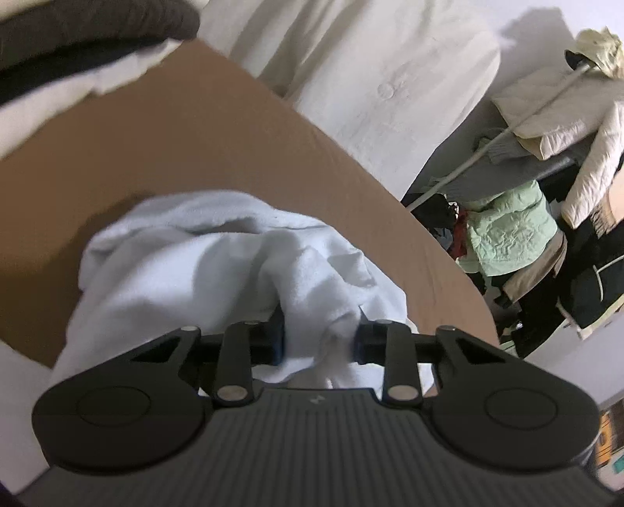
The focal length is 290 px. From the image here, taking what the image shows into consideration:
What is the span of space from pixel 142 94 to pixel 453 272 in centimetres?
74.6

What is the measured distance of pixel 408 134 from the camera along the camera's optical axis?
73.3cm

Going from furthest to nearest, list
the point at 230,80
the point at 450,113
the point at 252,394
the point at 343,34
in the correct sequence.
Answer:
1. the point at 450,113
2. the point at 343,34
3. the point at 230,80
4. the point at 252,394

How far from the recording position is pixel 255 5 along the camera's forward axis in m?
0.562

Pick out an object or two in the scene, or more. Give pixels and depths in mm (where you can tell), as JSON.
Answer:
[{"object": "pale blue garment", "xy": [187, 265]}, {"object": "brown board", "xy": [195, 137], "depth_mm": 290}]

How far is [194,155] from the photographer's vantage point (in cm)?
27.3

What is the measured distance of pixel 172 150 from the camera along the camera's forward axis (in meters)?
0.256

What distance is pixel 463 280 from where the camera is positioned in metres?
0.726

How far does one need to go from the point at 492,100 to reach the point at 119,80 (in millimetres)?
1120

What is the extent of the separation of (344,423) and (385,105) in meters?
0.781

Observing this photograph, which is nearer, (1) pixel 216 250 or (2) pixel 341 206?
(1) pixel 216 250

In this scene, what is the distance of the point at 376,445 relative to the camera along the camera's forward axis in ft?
0.151

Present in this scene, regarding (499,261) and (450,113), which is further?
(499,261)

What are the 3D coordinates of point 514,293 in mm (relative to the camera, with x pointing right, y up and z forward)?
(867, -190, 1055)

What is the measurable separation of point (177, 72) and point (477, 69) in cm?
76.4

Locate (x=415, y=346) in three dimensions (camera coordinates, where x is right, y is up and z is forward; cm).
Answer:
(3.3, -3.3, 9.1)

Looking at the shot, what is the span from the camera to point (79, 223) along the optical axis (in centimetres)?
15.6

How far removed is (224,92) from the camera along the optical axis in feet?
1.275
